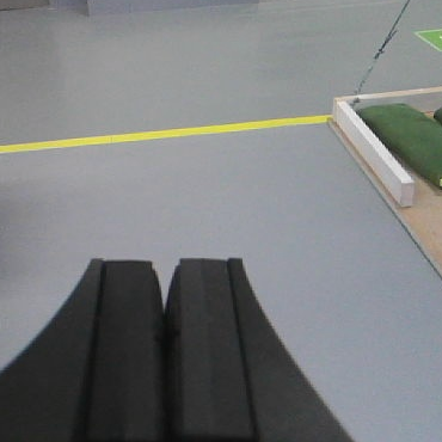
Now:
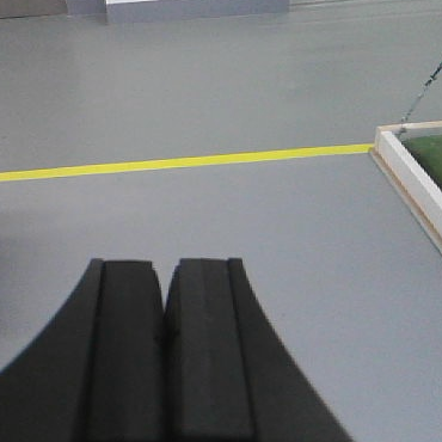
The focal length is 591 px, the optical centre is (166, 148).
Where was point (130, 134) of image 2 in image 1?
[112, 111]
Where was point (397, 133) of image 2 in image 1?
[351, 103]
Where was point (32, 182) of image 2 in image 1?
[23, 153]
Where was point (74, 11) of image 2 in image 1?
[56, 3]
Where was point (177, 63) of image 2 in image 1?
[155, 49]
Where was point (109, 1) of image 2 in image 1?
out of view
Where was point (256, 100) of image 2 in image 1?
[227, 81]
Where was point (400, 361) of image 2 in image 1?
[347, 285]
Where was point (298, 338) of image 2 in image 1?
[260, 271]
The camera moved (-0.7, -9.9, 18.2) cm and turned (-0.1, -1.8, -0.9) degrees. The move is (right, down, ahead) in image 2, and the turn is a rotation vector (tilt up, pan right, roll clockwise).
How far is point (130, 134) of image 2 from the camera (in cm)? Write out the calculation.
Same point in image 1: (112, 111)
Lens distortion: small
Corrected for the turn = (112, 111) rotated by (0.1, 1.8, 0.9) degrees = (131, 109)
Shift in y = 109 - 134 = -25 px
Pixels from centre = 109 - 148 = -39 px
Depth = (focal length × move down - pixels from centre × move ahead) / shift = (591 × (-9.9) - (-39) × 18.2) / (-25) = (-5850.9 - (-709.8)) / (-25) = -5141.1 / (-25) = 205.6 cm
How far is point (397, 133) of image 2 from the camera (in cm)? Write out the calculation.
Same point in image 1: (351, 103)
Lens distortion: small
Corrected for the turn = (351, 103) rotated by (0.1, 1.8, 0.9) degrees = (372, 105)
Shift in y = 105 - 133 = -28 px
Pixels from centre = 105 - 148 = -43 px
Depth = (focal length × move down - pixels from centre × move ahead) / shift = (591 × (-9.9) - (-43) × 18.2) / (-28) = (-5850.9 - (-782.6)) / (-28) = -5068.3 / (-28) = 181.0 cm
